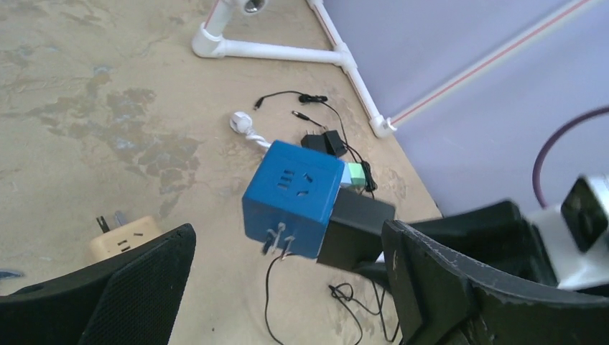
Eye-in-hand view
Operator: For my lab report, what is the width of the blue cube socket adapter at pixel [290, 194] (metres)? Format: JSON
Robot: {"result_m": 0.057}
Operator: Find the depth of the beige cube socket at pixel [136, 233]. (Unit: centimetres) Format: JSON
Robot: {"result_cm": 27.8}
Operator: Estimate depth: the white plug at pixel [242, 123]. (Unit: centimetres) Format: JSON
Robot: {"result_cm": 43.7}
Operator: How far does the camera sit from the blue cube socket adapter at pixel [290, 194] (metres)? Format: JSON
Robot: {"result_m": 0.206}
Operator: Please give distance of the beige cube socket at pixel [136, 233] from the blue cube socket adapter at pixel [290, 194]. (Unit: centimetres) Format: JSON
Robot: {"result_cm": 16.6}
